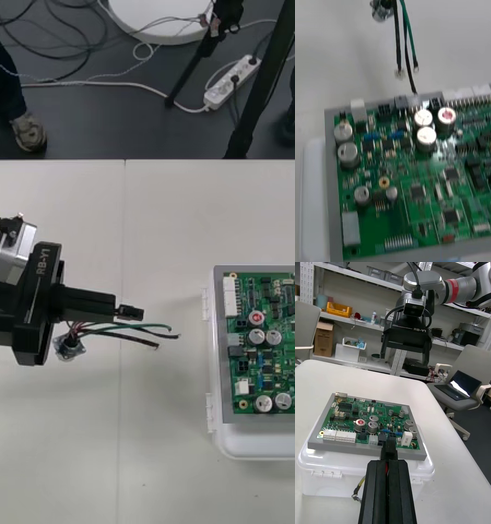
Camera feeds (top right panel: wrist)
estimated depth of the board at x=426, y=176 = 234 mm
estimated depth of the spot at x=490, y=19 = 600 mm
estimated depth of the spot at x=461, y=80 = 499 mm
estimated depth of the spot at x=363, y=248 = 204 mm
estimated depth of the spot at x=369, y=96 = 484 mm
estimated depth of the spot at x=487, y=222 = 211 mm
